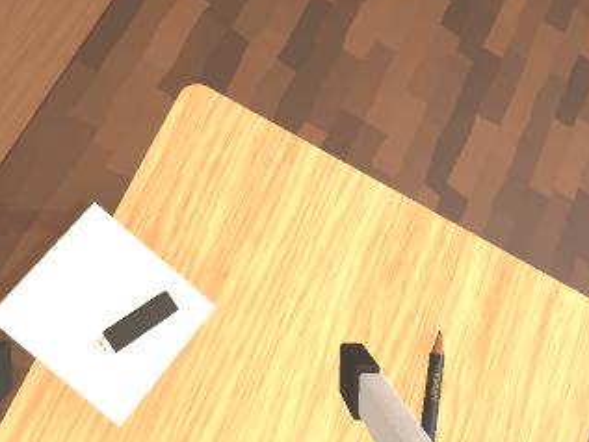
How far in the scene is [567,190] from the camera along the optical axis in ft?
1.452

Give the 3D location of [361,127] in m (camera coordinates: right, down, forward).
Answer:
(0.044, -0.065, 0.390)

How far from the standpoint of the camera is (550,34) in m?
0.466

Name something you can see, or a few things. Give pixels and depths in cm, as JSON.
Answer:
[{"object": "plug", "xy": [136, 324], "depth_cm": 28.4}, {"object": "pen", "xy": [430, 424], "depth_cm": 35.8}, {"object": "box", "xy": [91, 303], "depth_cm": 28.3}]

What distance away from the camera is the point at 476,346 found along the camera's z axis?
391mm

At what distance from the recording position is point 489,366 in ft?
1.283

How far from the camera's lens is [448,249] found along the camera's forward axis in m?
0.397

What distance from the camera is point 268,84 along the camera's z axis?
370mm

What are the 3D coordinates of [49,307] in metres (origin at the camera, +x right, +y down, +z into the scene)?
(-0.134, 0.047, 0.274)

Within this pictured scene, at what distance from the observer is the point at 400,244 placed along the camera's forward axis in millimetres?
384

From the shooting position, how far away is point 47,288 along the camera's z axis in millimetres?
276
